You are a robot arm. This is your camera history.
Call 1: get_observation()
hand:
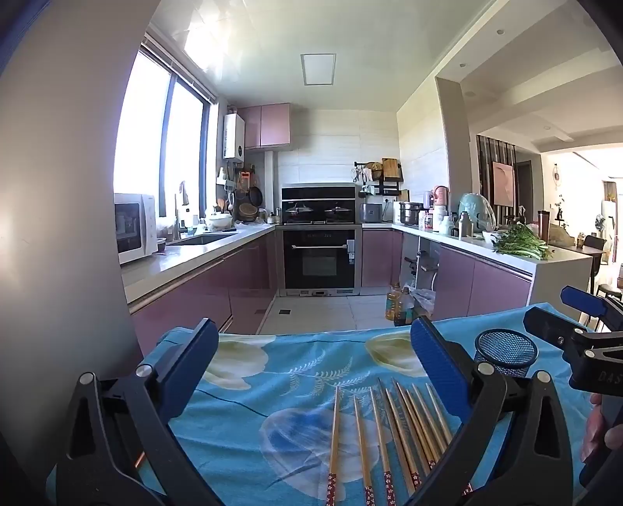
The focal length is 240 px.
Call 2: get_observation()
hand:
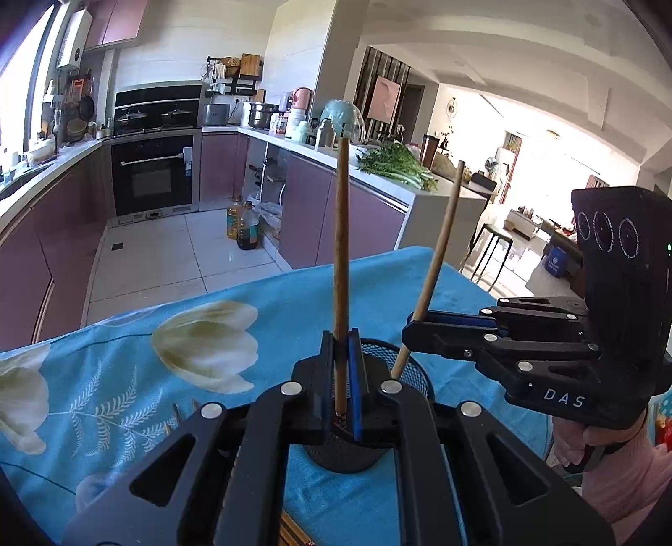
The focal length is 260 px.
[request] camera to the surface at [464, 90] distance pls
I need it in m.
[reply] Looks like 3.45m.
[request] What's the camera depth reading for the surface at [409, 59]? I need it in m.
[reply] Around 2.86m.
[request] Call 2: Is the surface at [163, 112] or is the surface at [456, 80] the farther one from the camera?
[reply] The surface at [456, 80] is farther.
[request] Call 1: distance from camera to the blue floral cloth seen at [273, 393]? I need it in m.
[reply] About 0.28m from the camera.
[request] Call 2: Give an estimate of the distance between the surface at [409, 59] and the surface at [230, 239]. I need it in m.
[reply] They're about 3.68m apart.
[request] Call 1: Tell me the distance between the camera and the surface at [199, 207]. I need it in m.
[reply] About 2.21m.
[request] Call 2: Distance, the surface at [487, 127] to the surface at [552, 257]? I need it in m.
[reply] It's about 3.32m.
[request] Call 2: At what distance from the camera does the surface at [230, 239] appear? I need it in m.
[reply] 1.85m, roughly.
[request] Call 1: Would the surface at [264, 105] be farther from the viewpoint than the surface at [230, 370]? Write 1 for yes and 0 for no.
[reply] 1
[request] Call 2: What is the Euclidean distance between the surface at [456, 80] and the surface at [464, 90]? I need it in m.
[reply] About 0.31m.
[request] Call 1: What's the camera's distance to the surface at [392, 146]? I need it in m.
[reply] Its depth is about 2.83m.
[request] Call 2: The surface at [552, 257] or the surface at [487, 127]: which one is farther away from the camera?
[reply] The surface at [487, 127] is the farther one.
